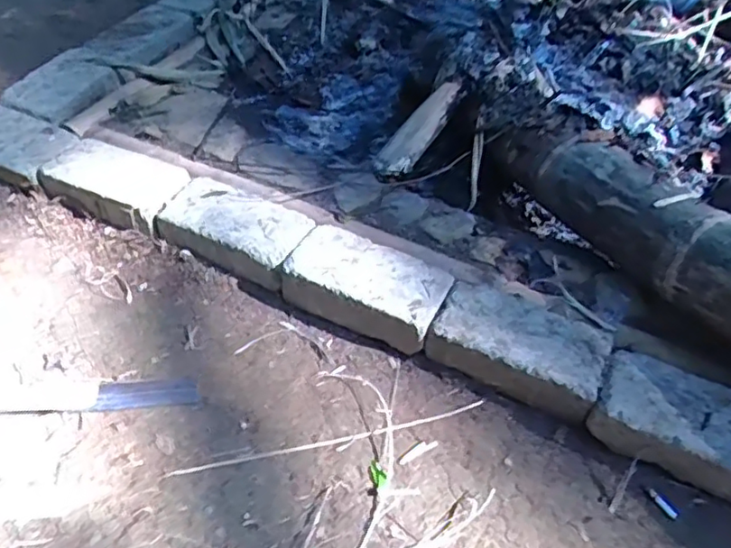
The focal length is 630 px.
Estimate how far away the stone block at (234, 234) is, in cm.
91.7
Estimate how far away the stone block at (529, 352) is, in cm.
80.5
